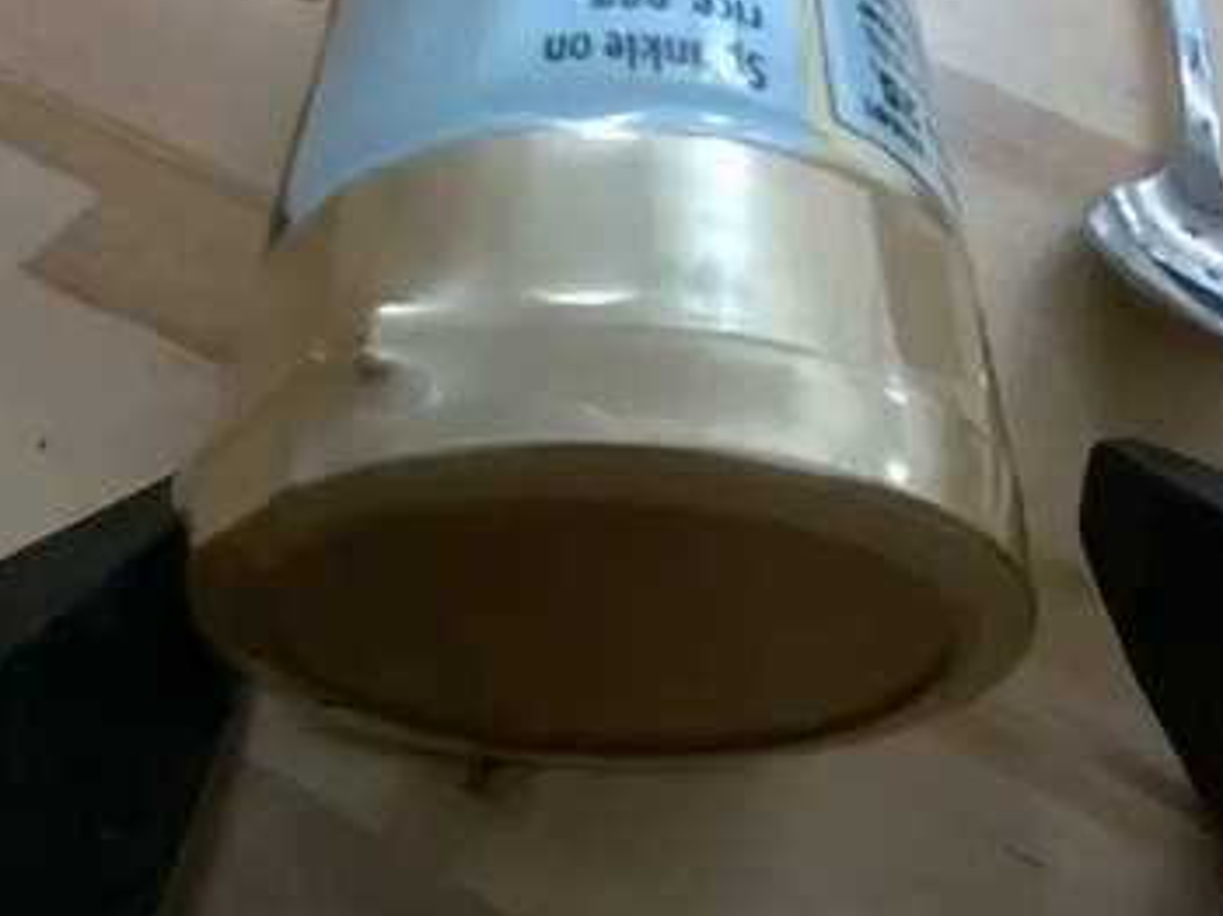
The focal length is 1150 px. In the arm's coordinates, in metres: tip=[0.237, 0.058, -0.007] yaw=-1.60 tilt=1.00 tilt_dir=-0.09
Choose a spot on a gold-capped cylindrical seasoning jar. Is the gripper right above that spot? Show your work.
Gold-capped cylindrical seasoning jar: pixel (623, 218)
Going straight down, the gripper lands at: (708, 516)
Offset right in the image ≈ -0.013 m
Offset up in the image ≈ -0.001 m
Image right, in the arm's axes = (cos(yaw), sin(yaw)) = (cos(-1.60), sin(-1.60)) = (-0.029, -1.000)
Image up, in the arm's axes = (-sin(yaw), cos(yaw)) = (1.000, -0.029)
Move = offset right × image right + offset up × image up = -0.013 × (-0.029, -1.000) + (-0.001) × (1.000, -0.029) = (-0.001, 0.013) m
Target = tip + move = (0.237, 0.058) + (-0.001, 0.013) = (0.236, 0.071) m
Length of the move = √((-0.001)² + 0.013²) = 0.013 m
Lined up (within 0.02 m)? 0.013 < 0.02, so yes
